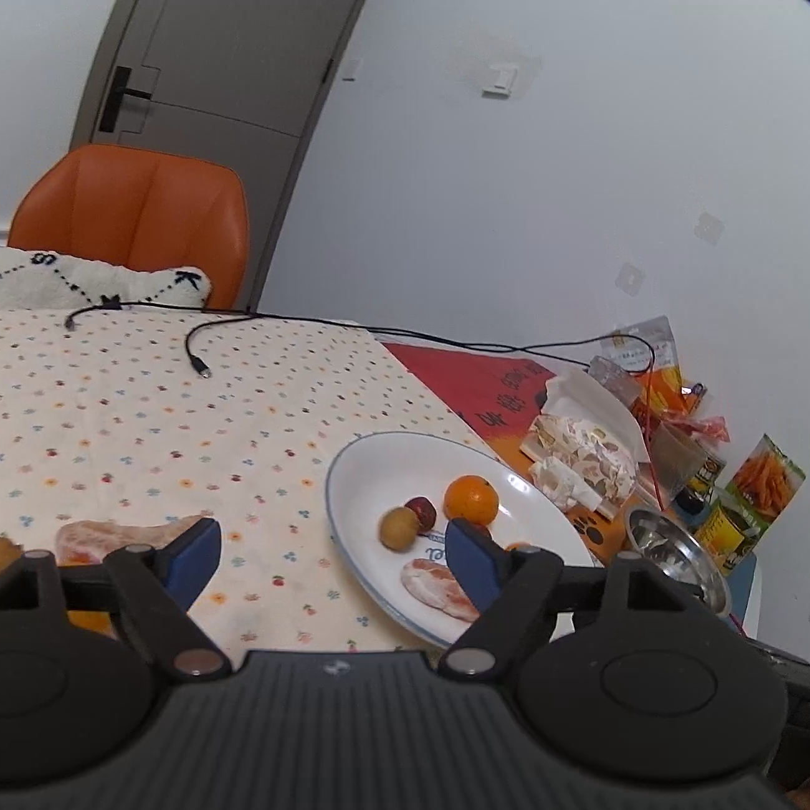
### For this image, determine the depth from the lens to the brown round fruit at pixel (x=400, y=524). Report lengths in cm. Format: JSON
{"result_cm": 28.5}

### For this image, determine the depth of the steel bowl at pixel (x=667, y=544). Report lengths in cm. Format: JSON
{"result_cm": 37.2}

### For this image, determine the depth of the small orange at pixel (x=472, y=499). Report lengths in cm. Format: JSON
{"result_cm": 32.0}

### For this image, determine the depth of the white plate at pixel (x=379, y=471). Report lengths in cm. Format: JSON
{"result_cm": 33.1}

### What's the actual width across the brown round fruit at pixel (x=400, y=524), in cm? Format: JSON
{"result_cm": 2.5}

